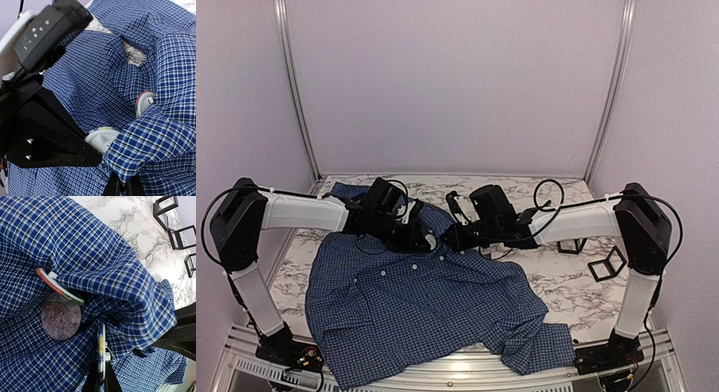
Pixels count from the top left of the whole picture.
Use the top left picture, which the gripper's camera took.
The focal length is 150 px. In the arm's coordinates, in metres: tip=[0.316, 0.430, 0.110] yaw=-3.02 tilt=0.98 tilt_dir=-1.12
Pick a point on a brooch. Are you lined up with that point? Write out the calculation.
Brooch: pixel (145, 103)
Spot straight below the gripper: (153, 169)
Error right in the image ≈ 0.015 m (as if seen from straight overhead; perspective puts the point's pixel left of the landing spot)
Error up in the image ≈ 0.063 m
Image right, in the arm's axes = (cos(yaw), sin(yaw)) = (cos(-3.02), sin(-3.02)) = (-0.993, -0.121)
Image up, in the arm's axes = (-sin(yaw), cos(yaw)) = (0.121, -0.993)
Move = error right × image right + error up × image up = 0.015 × (-0.993, -0.121) + 0.063 × (0.121, -0.993) = (-0.007, -0.064) m
Goal = tip + move = (0.316, 0.430) + (-0.007, -0.064) = (0.309, 0.366) m
Distance to move = √((-0.007)² + (-0.064)²) = 0.064 m
Lined up (within 0.02 m)? 0.064 ≥ 0.02, so no
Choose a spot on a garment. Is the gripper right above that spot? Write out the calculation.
Garment: pixel (156, 140)
Spot straight below the gripper: (153, 169)
Error right in the image ≈ 0.029 m
Error up in the image ≈ 0.022 m
Image right, in the arm's axes = (cos(yaw), sin(yaw)) = (cos(-3.02), sin(-3.02)) = (-0.993, -0.121)
Image up, in the arm's axes = (-sin(yaw), cos(yaw)) = (0.121, -0.993)
Move = error right × image right + error up × image up = 0.029 × (-0.993, -0.121) + 0.022 × (0.121, -0.993) = (-0.026, -0.025) m
Goal = tip + move = (0.316, 0.430) + (-0.026, -0.025) = (0.290, 0.405) m
Distance to move = √((-0.026)² + (-0.025)²) = 0.036 m
Lined up (within 0.02 m)? 0.036 ≥ 0.02, so no
